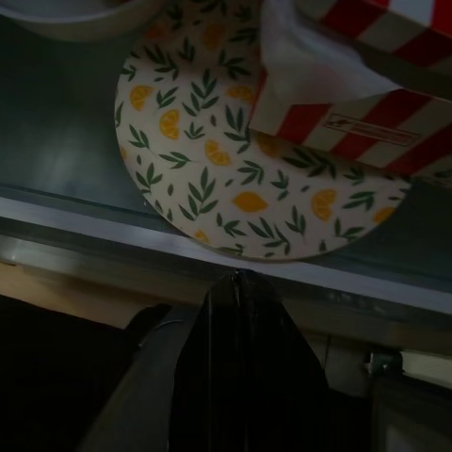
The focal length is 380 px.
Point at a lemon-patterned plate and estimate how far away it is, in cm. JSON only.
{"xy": [251, 195], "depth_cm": 17.9}
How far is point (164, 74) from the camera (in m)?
0.195
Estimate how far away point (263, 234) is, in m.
0.176
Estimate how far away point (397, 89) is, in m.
0.117
